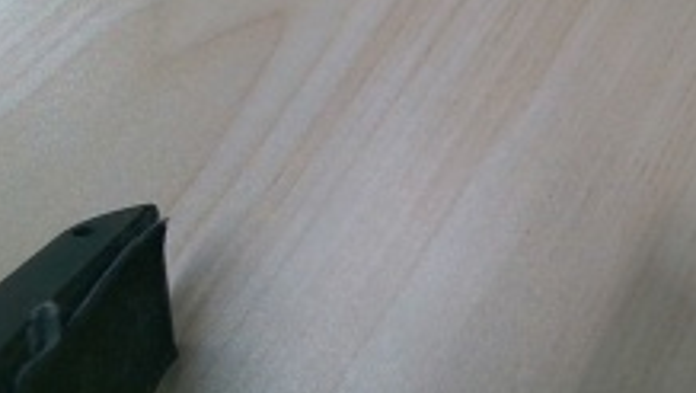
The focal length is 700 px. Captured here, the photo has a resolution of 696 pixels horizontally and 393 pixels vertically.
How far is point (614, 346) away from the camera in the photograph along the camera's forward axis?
99 millimetres

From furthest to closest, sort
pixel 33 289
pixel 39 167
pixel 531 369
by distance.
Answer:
pixel 39 167 > pixel 531 369 > pixel 33 289

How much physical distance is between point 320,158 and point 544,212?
3.8 centimetres

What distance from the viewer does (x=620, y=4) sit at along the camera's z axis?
0.129 meters

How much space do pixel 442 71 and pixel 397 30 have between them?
1.3 centimetres

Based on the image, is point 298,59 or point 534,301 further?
point 298,59

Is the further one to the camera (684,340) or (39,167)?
(39,167)

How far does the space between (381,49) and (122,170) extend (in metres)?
0.050

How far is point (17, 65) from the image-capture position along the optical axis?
130 millimetres

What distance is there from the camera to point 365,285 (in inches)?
4.18

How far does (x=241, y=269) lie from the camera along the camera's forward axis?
109 mm

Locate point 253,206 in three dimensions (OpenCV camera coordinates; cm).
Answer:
(-1.5, 0.2, 11.4)

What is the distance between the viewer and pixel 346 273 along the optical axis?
0.107 m

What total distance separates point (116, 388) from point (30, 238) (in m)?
0.047

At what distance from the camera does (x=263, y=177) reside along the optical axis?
11.6 cm

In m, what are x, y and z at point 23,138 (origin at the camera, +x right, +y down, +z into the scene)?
(-0.056, -0.010, 0.122)

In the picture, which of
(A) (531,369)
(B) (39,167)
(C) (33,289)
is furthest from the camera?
(B) (39,167)

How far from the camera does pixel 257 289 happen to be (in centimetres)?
10.7

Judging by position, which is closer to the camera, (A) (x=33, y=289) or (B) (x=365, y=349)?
(A) (x=33, y=289)

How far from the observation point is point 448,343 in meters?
0.101

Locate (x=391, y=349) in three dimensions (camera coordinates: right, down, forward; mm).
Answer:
(6, 22, 101)

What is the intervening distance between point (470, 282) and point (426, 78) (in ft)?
0.129

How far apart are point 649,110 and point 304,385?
0.244 ft
